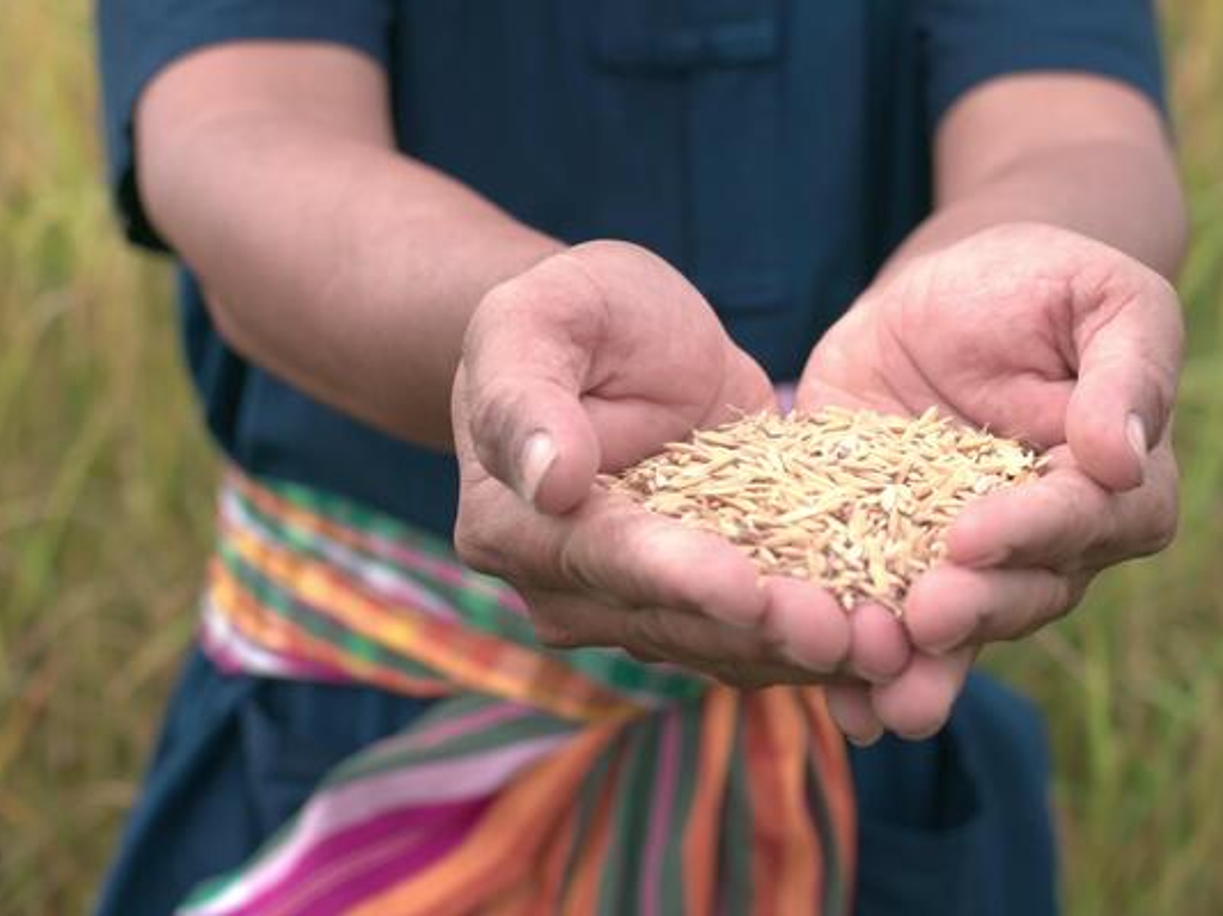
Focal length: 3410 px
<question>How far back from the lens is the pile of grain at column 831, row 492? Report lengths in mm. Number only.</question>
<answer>887</answer>
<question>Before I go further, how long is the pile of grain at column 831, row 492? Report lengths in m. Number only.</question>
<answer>0.110</answer>
